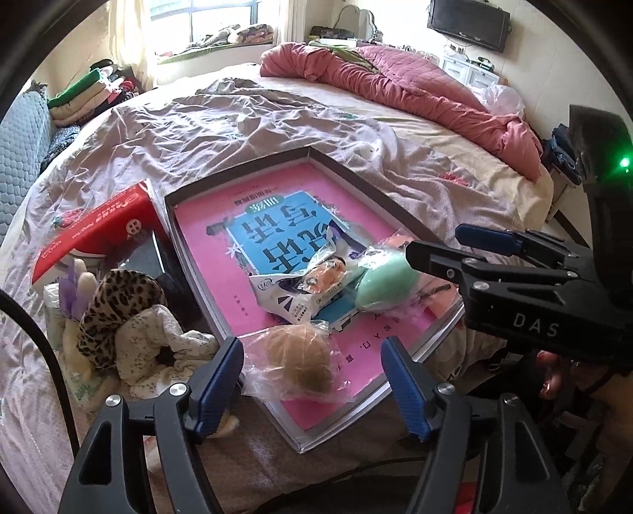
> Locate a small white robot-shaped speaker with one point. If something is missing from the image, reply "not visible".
not visible
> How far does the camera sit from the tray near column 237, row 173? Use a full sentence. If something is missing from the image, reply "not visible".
The camera sees the tray near column 237, row 173 at a depth of 0.298 metres.
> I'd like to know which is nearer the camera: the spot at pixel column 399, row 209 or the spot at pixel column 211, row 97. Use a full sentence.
Of the spot at pixel column 399, row 209 and the spot at pixel column 211, row 97, the camera is closer to the spot at pixel column 399, row 209.
